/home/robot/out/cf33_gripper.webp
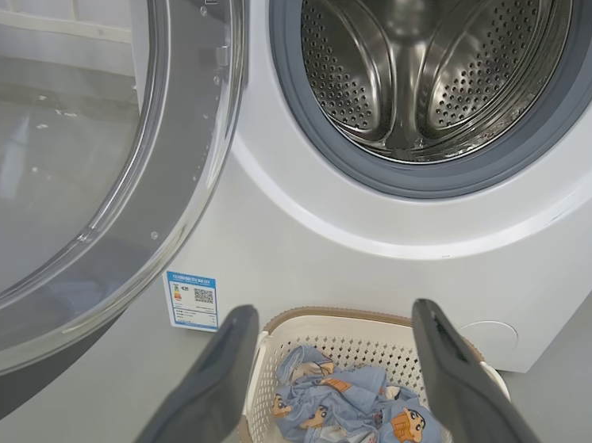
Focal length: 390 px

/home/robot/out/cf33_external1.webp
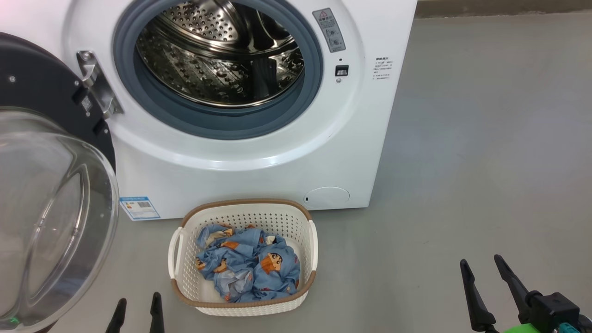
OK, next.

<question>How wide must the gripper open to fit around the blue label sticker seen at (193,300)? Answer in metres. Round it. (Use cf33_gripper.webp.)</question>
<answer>Somewhere near 0.07 m.</answer>
